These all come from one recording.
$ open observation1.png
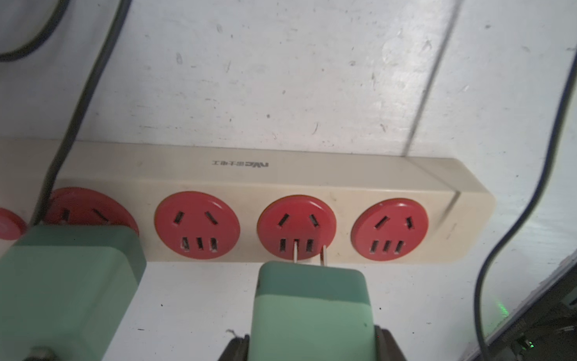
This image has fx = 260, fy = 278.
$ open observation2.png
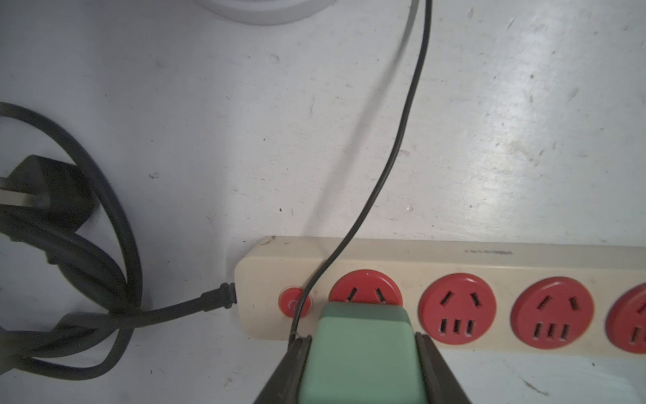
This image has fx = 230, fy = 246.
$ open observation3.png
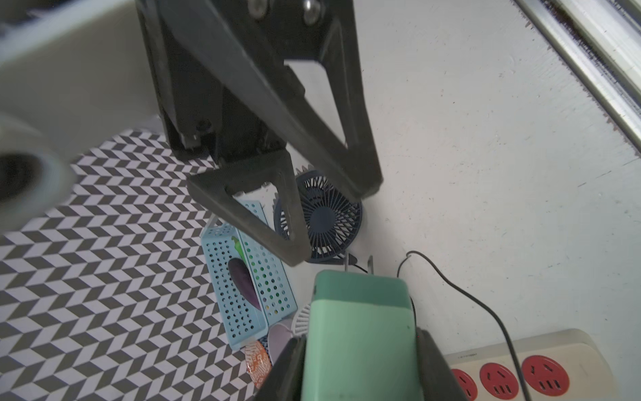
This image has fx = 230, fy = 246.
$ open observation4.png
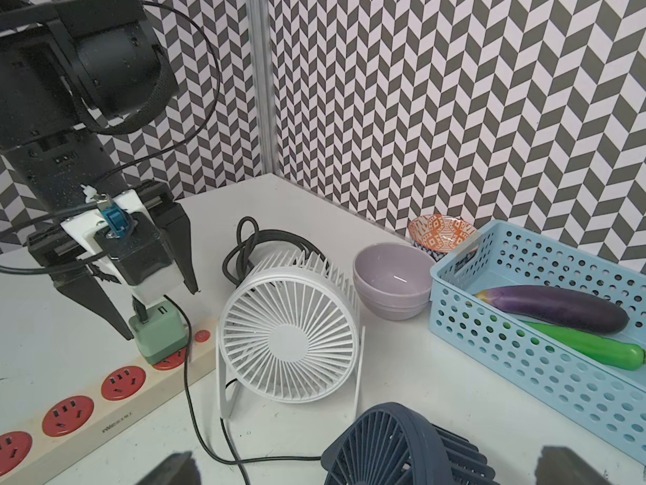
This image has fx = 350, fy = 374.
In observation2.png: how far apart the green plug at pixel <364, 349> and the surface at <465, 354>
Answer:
In the real scene, the green plug at pixel <364, 349> and the surface at <465, 354> are separated by 110 mm, point to point.
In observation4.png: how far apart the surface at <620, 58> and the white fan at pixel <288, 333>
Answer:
Taking depth into account, the surface at <620, 58> and the white fan at pixel <288, 333> are 447 mm apart.
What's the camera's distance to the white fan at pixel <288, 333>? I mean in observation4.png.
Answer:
The range from the camera to the white fan at pixel <288, 333> is 312 mm.
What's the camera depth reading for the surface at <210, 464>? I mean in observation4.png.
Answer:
The surface at <210, 464> lies at roughly 308 mm from the camera.
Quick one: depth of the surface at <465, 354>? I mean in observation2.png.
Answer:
The surface at <465, 354> appears at a camera distance of 147 mm.
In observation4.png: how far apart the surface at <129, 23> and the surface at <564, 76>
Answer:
The surface at <564, 76> lies at a distance from the surface at <129, 23> of about 452 mm.
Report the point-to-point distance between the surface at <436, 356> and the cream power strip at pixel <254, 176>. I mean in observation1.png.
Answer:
In the real scene, the surface at <436, 356> and the cream power strip at pixel <254, 176> are separated by 329 mm, point to point.
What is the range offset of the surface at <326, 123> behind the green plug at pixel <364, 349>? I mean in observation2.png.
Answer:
From the viewpoint, the surface at <326, 123> is farther than the green plug at pixel <364, 349> by approximately 35 mm.
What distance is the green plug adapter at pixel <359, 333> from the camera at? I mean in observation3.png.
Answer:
The range from the camera to the green plug adapter at pixel <359, 333> is 80 mm.
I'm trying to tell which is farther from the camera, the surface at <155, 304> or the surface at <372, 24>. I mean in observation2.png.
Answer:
As for the surface at <155, 304> and the surface at <372, 24>, the farther away is the surface at <155, 304>.
